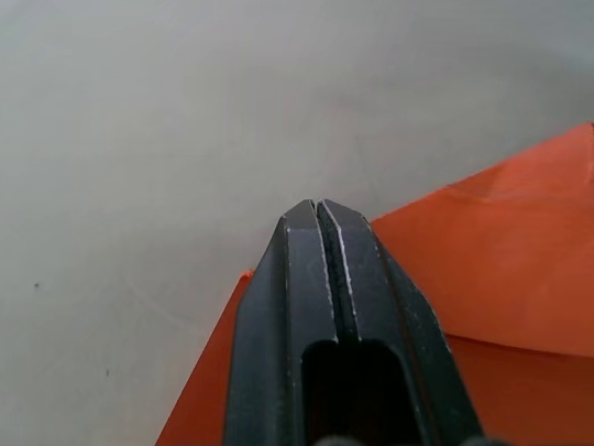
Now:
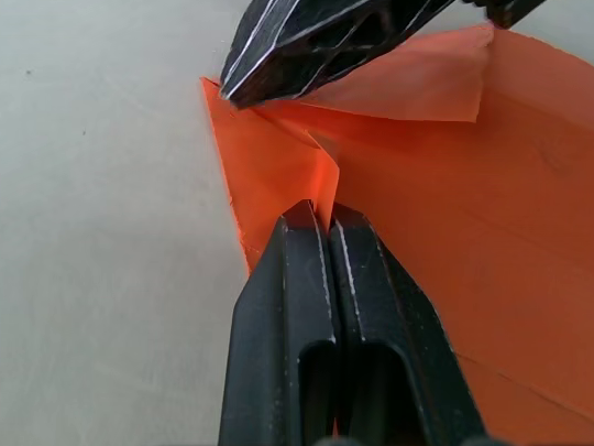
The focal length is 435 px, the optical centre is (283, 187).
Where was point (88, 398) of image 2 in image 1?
out of view
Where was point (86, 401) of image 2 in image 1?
out of view
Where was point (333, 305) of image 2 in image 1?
on the gripper
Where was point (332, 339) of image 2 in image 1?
on the gripper
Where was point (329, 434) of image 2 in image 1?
on the gripper
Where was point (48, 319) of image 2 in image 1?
out of view
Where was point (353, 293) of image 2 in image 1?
on the gripper
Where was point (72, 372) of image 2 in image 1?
out of view
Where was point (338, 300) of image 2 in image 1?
on the gripper
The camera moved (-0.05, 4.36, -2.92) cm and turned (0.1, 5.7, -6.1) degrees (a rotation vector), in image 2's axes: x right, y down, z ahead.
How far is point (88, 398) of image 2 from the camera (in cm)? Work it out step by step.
In image 1: out of view, so can't triangulate
Estimated depth ≈ 9.1 cm
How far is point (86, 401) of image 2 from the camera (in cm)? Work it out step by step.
In image 1: out of view, so can't triangulate
Estimated depth ≈ 9.1 cm
